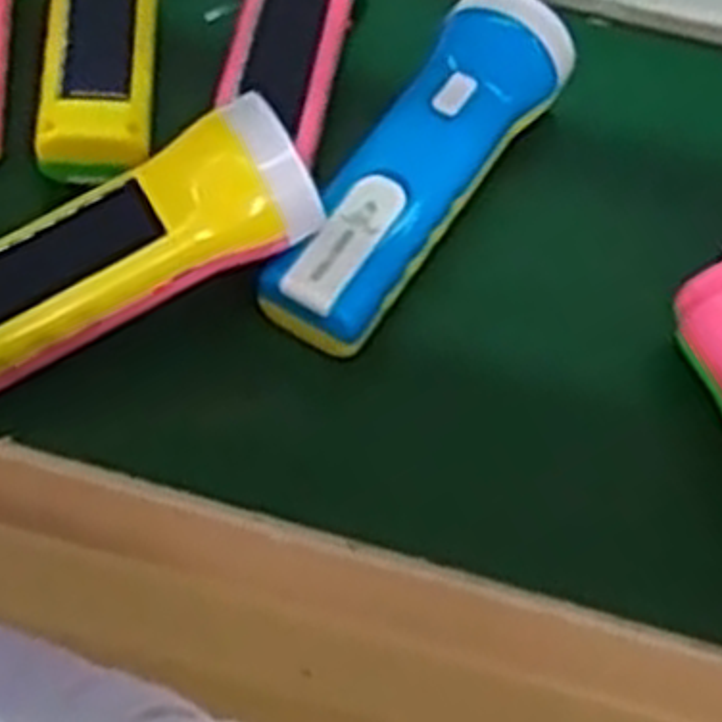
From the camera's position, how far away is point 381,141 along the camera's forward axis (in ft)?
1.761

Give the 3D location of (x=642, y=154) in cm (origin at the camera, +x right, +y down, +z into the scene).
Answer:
(11.4, -8.4, 58.7)

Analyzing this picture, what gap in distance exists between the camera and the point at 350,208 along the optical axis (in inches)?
20.34

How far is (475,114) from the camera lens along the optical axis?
1.802ft

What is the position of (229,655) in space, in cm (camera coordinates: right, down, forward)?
(-4.0, 8.8, 44.9)

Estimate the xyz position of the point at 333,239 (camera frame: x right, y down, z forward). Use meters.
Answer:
(-0.010, -0.043, 0.511)

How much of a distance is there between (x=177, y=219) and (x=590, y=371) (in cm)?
16.5

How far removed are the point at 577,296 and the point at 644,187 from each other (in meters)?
0.059

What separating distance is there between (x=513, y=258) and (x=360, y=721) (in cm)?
19.9

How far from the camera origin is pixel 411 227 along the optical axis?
1.727ft

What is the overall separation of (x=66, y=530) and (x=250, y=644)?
0.065m

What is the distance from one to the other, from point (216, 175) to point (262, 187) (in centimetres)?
1.9

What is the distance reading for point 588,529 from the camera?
52.5 centimetres

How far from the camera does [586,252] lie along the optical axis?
0.564 meters

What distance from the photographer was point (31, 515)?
44.1 centimetres

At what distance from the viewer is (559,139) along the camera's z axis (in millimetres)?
588

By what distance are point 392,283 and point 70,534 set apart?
15.0 centimetres

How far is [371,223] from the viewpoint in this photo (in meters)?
0.517
